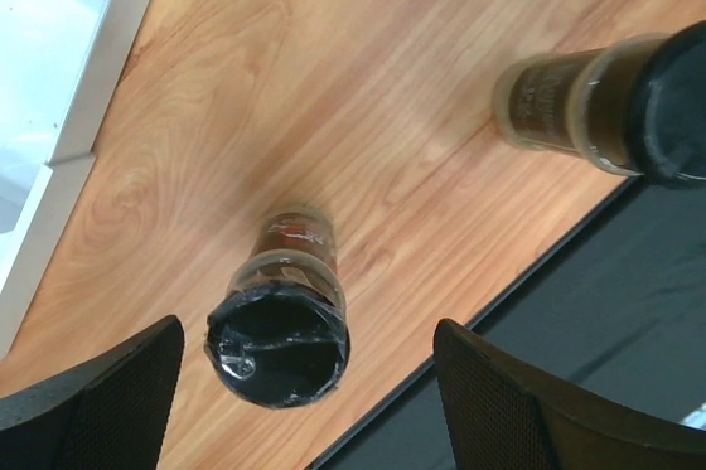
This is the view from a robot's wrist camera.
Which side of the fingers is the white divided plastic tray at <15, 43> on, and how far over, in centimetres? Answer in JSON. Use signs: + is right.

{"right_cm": -12.5}

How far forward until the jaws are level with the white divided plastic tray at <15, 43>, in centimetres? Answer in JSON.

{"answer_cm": 12.4}

